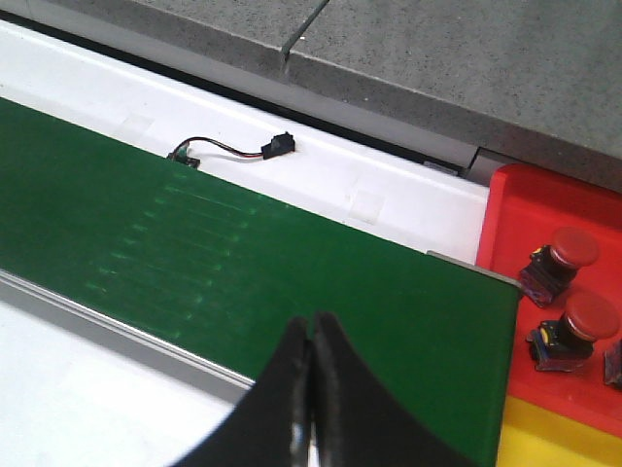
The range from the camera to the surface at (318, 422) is 9.3 cm.
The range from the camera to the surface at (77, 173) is 40.8 cm.
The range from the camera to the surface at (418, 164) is 54.8 cm.
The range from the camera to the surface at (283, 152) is 53.8 cm.
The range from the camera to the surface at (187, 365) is 38.8 cm.
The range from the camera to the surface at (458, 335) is 34.8 cm.
